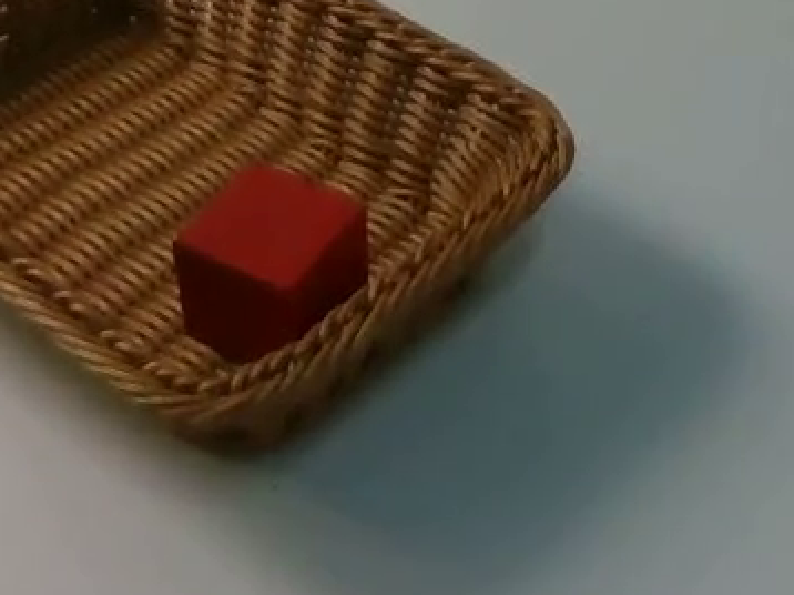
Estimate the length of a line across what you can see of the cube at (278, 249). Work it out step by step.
Physical size ≈ 7.6 cm
Edge pixels: (192, 336), (336, 192)
Size in pixels = √((336 - 192)² + (336 - 192)²) = 204 px
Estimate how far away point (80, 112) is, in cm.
59.0
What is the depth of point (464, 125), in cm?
52.6
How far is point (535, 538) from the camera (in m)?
0.458
